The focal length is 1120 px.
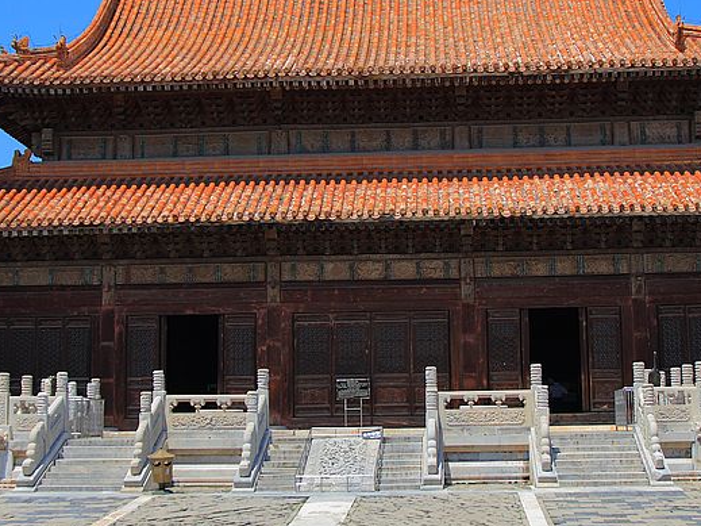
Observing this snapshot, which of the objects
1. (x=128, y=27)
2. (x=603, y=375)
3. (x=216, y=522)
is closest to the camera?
(x=216, y=522)

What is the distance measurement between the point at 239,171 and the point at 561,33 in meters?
8.09

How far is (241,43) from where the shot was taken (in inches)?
1036

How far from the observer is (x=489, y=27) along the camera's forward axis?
26262mm

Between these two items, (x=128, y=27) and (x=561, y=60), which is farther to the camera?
(x=128, y=27)

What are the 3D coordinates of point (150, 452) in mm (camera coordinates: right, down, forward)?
(-3456, 3268, 19474)

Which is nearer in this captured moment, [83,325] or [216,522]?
[216,522]

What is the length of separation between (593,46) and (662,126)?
7.60ft

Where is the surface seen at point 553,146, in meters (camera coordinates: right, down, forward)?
(4.43, -2.54, 24.38)

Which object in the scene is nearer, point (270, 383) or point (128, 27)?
point (270, 383)

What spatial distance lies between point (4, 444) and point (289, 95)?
948 cm

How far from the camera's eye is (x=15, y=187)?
2414cm

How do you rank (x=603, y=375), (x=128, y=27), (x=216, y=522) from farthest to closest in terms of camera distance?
1. (x=128, y=27)
2. (x=603, y=375)
3. (x=216, y=522)

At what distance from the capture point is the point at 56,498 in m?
18.2

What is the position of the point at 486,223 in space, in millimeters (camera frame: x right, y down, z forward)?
(2702, -777, 22150)

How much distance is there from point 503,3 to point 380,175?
6565 millimetres

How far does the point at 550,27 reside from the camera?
2606 centimetres

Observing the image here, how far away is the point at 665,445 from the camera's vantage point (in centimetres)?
1961

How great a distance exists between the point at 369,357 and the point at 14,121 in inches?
386

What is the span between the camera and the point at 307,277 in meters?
23.4

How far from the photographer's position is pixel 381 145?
24.7m

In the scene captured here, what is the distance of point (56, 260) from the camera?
2379cm

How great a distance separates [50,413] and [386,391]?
682cm
